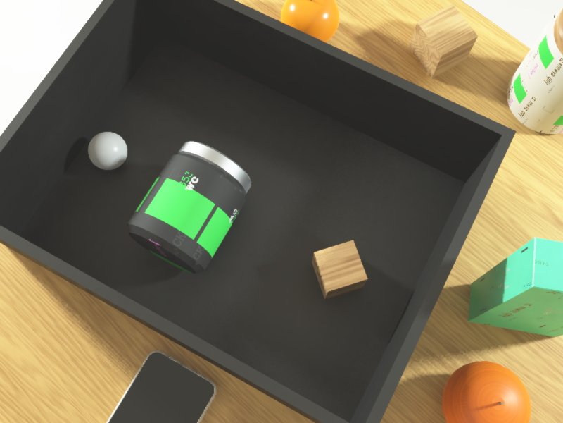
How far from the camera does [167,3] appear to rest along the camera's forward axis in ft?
2.134

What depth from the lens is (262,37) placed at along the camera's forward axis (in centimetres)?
61.5

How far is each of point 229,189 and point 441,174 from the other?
0.775 feet

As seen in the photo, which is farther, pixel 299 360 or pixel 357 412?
pixel 299 360

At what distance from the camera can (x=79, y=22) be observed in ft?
5.010

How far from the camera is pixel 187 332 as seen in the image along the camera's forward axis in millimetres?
499

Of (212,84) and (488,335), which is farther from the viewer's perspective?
(212,84)

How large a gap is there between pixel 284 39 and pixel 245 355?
0.307 m

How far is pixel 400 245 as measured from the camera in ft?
2.109

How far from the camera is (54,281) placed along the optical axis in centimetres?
63.4

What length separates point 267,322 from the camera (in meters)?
0.618

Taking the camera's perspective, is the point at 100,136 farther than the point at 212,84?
No

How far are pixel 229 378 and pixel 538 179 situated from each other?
1.267 feet

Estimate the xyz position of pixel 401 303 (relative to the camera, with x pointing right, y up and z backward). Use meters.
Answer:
(0.120, -0.092, -0.624)

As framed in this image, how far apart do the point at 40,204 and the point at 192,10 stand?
256mm

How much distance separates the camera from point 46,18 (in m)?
1.530

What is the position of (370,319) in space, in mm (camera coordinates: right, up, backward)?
(88, -106, -619)
